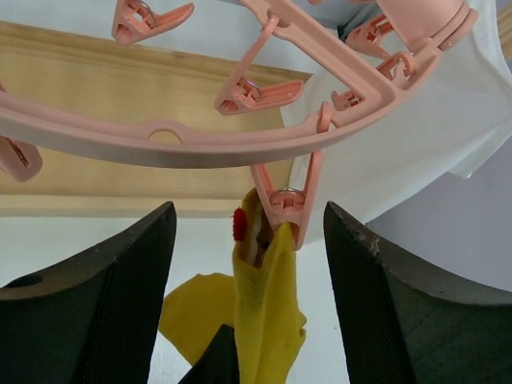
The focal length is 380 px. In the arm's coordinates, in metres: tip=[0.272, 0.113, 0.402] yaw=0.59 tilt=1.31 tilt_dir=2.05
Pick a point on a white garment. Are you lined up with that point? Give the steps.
White garment: pixel (471, 105)
Spot straight below the gripper: (137, 285)
Error right in the picture ≈ 0.209 m
Error up in the picture ≈ 0.118 m
Picture right, in the arm's axes = (cos(yaw), sin(yaw)) = (cos(0.59), sin(0.59)) = (0.831, 0.556)
Picture up, in the arm's axes = (-sin(yaw), cos(yaw)) = (-0.556, 0.831)
Move = error right * picture right + error up * picture up = 0.209 * (0.831, 0.556) + 0.118 * (-0.556, 0.831) = (0.108, 0.214) m
Target = tip + move = (0.272, 0.113) + (0.108, 0.214) = (0.380, 0.327) m
Distance to move = sqrt(0.108^2 + 0.214^2) = 0.240 m
Lined up (within 0.02 m)? 0.240 >= 0.02, so no
